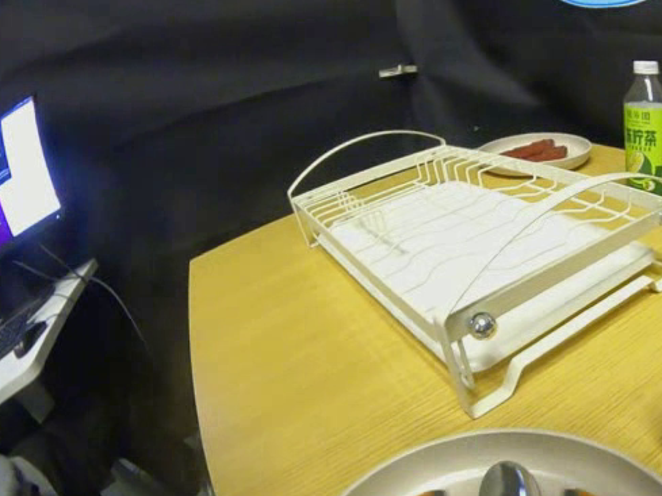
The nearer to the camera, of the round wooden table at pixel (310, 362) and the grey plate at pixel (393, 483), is the grey plate.
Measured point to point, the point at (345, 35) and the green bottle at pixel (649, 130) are 85.9 cm apart.
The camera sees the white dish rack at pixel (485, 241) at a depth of 46.0 cm.
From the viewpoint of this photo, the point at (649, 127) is 39.3 cm away.
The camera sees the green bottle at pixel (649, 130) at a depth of 39.5 cm.
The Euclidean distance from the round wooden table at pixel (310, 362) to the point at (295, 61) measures 91.3 cm.
